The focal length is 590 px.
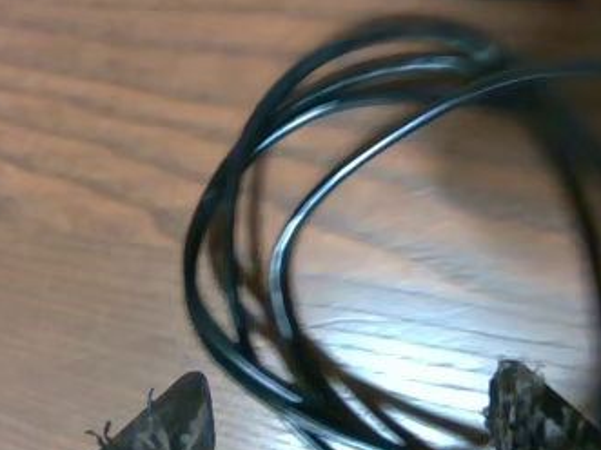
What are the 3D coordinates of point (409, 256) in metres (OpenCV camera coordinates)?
(0.031, 0.009, 0.162)

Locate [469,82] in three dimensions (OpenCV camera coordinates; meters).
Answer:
(0.043, -0.036, 0.146)

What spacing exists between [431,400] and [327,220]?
0.192 ft

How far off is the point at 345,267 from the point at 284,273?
2.0 cm

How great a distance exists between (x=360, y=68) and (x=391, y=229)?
0.046 meters

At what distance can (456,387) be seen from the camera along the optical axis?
16.1 centimetres

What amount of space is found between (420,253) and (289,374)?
0.181 ft

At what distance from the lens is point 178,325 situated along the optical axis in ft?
0.641

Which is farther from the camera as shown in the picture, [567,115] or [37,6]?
[37,6]

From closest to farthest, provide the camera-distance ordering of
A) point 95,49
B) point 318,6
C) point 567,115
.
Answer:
point 567,115, point 318,6, point 95,49

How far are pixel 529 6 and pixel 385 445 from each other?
12.3 cm

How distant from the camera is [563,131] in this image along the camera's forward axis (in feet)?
0.464

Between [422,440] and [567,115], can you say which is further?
[422,440]

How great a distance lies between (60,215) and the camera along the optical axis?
0.210m

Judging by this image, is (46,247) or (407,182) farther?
(46,247)

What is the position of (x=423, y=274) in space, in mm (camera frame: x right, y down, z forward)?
(34, 14, 161)

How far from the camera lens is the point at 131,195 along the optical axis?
19.7cm

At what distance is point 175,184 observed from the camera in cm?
19.0

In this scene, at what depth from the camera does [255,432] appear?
0.189 meters

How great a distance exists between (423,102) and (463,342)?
0.215 feet

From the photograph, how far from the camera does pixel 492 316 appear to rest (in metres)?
0.155

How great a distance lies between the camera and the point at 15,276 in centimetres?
22.2

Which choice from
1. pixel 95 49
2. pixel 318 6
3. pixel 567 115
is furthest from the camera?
pixel 95 49
